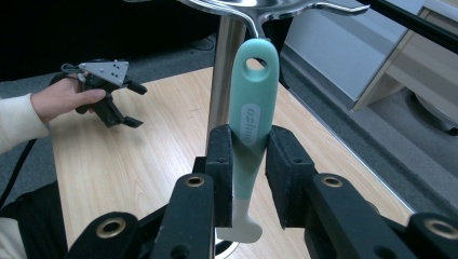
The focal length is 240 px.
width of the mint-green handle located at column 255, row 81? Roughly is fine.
0.02m wide.
